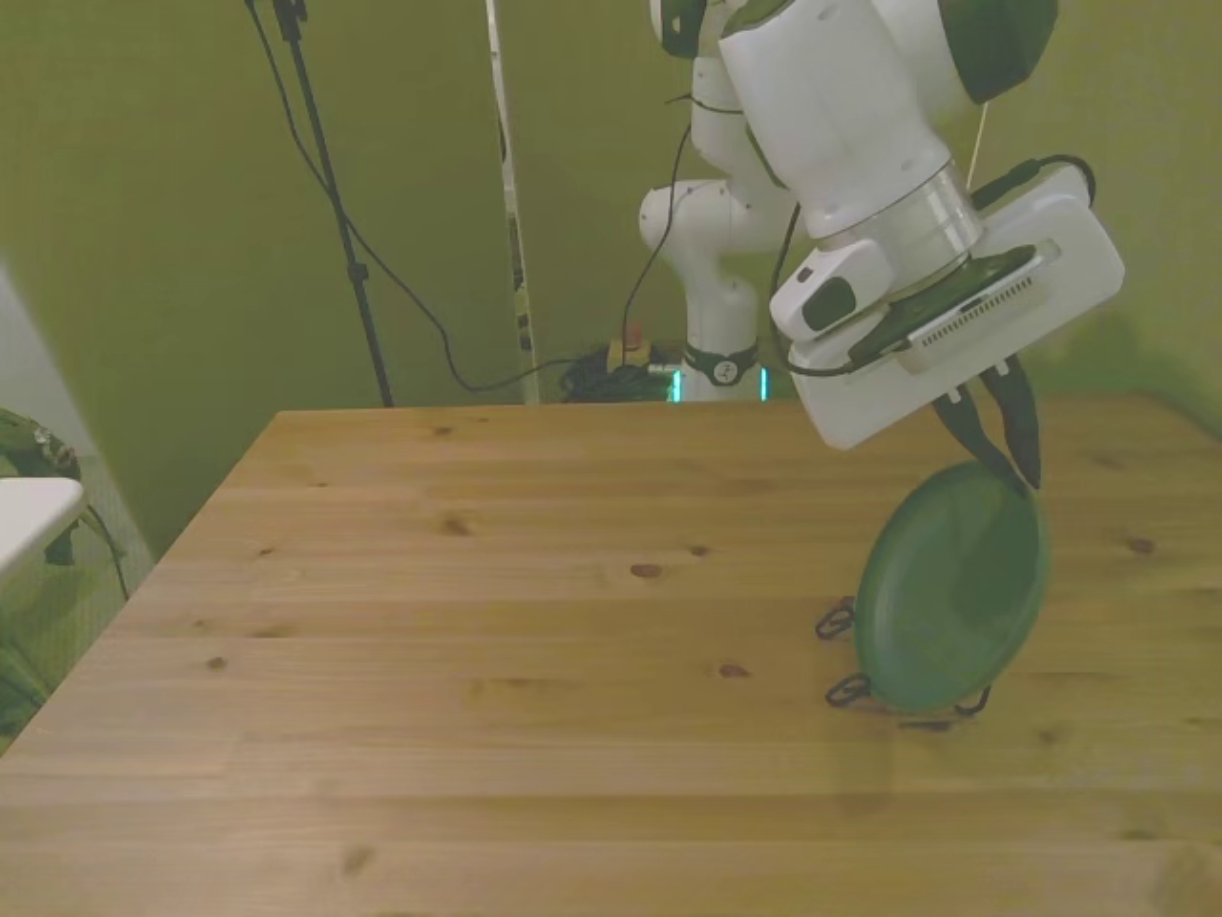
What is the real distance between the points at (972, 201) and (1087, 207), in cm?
6.6
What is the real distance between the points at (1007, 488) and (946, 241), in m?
0.18
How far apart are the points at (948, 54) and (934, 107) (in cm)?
3.1
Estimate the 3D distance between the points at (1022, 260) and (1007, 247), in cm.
1.4
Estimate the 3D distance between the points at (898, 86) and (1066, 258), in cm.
14.5
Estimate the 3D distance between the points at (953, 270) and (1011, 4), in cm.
14.4
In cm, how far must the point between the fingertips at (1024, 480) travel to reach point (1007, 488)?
2.0
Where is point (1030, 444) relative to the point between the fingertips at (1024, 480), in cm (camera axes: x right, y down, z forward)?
-0.8, -2.4, -2.1
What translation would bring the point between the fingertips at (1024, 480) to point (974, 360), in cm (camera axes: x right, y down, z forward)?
-5.6, -7.4, -4.6
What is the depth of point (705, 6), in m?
0.75
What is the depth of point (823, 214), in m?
0.42
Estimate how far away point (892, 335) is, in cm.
44.8
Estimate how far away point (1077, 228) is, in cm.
42.0
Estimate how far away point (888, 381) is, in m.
0.46
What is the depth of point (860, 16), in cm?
37.2
